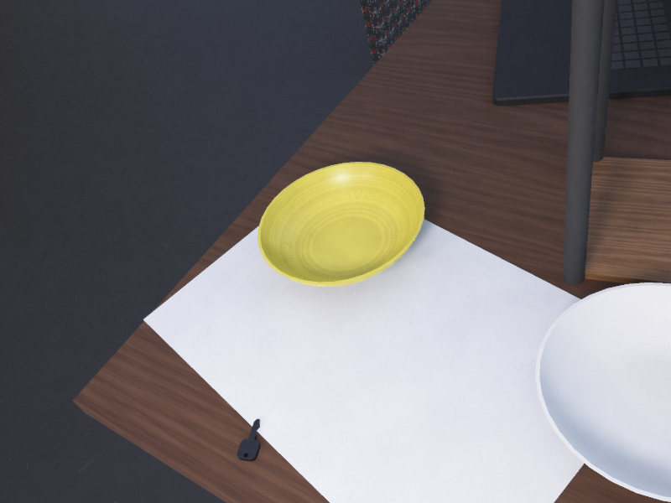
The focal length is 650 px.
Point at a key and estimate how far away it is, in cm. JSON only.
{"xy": [250, 444], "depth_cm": 56.4}
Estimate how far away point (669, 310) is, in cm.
53.6
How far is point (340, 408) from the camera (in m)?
0.572
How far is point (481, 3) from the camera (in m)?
0.989
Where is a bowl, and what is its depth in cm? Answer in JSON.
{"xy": [341, 224], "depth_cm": 72.4}
